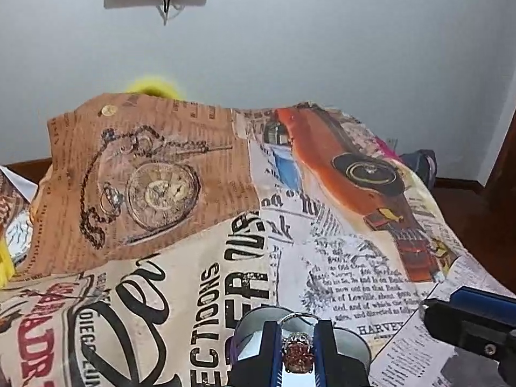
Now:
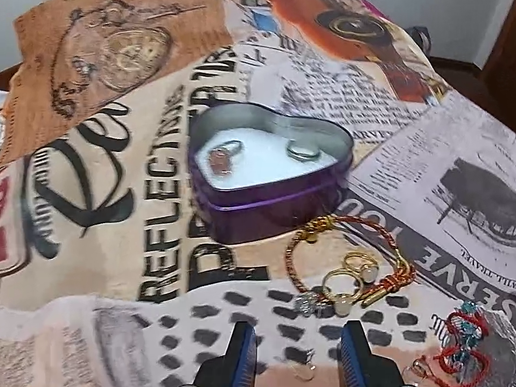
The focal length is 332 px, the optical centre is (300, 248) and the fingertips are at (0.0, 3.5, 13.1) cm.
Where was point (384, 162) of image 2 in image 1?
[394, 357]
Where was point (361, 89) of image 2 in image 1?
[376, 274]
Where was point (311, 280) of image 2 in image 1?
out of view
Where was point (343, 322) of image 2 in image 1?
out of view
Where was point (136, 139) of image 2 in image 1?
[174, 313]
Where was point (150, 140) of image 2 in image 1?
[190, 323]
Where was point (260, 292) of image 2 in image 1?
out of view
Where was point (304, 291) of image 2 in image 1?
out of view
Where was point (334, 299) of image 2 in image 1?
out of view
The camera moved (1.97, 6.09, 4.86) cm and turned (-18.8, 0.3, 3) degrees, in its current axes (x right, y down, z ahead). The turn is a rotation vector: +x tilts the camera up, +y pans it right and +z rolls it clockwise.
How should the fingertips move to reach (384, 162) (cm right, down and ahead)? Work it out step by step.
In image 1: (394, 357)
Lens distortion: too large to triangulate
Estimated depth ≈ 23.1 cm
Right of the camera ≈ 6.1 cm
Down from the camera ≈ -6.2 cm
From the fingertips = (right, down, depth) - fingertips = (6.1, -6.2, 23.1) - (0.0, 3.5, 13.1) = (6.1, -9.7, 10.0) cm
Is that point where the fingertips would close? no
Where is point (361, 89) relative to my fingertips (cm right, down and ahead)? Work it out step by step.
In image 1: (376, 274)
Lens distortion: too large to triangulate
Estimated depth ≈ 28.4 cm
Right of the camera ≈ 5.7 cm
Down from the camera ≈ -14.9 cm
From the fingertips = (right, down, depth) - fingertips = (5.7, -14.9, 28.4) - (0.0, 3.5, 13.1) = (5.7, -18.4, 15.3) cm
Is that point where the fingertips would close? no
